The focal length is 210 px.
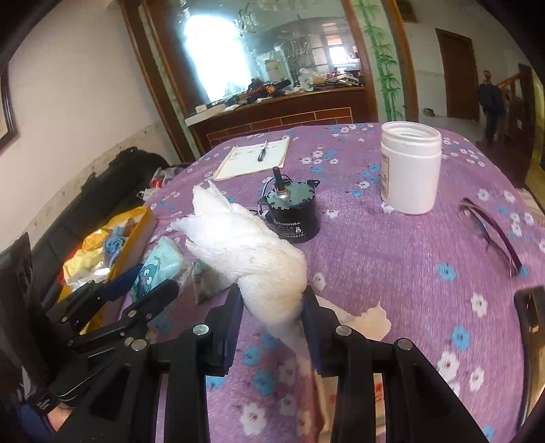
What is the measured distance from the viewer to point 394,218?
0.735 ft

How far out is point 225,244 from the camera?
0.12 metres

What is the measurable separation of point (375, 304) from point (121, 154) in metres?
1.72

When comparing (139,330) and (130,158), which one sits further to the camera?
(130,158)

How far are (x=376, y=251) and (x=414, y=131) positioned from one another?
0.18 m

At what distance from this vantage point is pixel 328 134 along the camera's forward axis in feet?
1.68

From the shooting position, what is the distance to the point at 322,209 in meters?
0.28

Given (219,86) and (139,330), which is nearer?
(139,330)

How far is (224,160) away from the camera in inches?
21.20

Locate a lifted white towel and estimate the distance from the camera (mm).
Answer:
(252, 252), 110 mm

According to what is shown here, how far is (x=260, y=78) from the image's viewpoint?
110.6cm

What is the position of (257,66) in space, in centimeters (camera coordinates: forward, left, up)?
(105.4, 7.9, 111.8)

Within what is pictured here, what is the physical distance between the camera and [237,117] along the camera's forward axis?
1.16 meters

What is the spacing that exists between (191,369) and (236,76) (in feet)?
5.29

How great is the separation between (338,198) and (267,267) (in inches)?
8.41

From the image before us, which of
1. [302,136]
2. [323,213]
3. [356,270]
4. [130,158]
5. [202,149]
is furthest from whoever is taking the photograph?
[202,149]

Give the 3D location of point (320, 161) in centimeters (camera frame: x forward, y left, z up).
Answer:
(41.0, -10.8, 15.5)

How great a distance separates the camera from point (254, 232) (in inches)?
4.69
